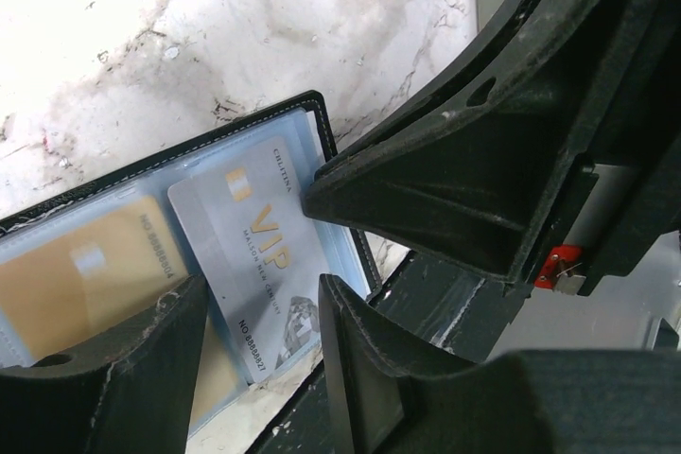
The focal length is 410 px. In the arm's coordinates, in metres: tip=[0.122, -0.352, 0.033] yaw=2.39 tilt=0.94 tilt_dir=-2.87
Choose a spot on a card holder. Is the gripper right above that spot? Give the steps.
Card holder: at (53, 236)
Going straight down, the gripper lands at: (240, 275)
Error right in the picture ≈ -0.064 m
Error up in the picture ≈ 0.019 m
Picture right, in the arm's axes = (cos(yaw), sin(yaw)) = (cos(2.39), sin(2.39)) = (-0.731, 0.683)
Picture up, in the arm's axes = (-sin(yaw), cos(yaw)) = (-0.683, -0.731)
Move = error right × picture right + error up × picture up = -0.064 × (-0.731, 0.683) + 0.019 × (-0.683, -0.731) = (0.034, -0.058) m
New position = tip + move = (0.122, -0.352) + (0.034, -0.058) = (0.156, -0.410) m
Length of the move = √(0.034² + (-0.058)²) = 0.067 m
Lined up (within 0.02 m)? 0.067 ≥ 0.02, so no
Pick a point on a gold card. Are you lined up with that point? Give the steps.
Gold card: at (72, 288)
Going straight down, the gripper lands at: (240, 275)
Error right in the picture ≈ -0.060 m
Error up in the picture ≈ 0.003 m
Picture right, in the arm's axes = (cos(yaw), sin(yaw)) = (cos(2.39), sin(2.39)) = (-0.731, 0.683)
Picture up, in the arm's axes = (-sin(yaw), cos(yaw)) = (-0.683, -0.731)
Move = error right × picture right + error up × picture up = -0.060 × (-0.731, 0.683) + 0.003 × (-0.683, -0.731) = (0.042, -0.043) m
New position = tip + move = (0.122, -0.352) + (0.042, -0.043) = (0.164, -0.395) m
Length of the move = √(0.042² + (-0.043)²) = 0.060 m
Lined up (within 0.02 m)? 0.060 ≥ 0.02, so no
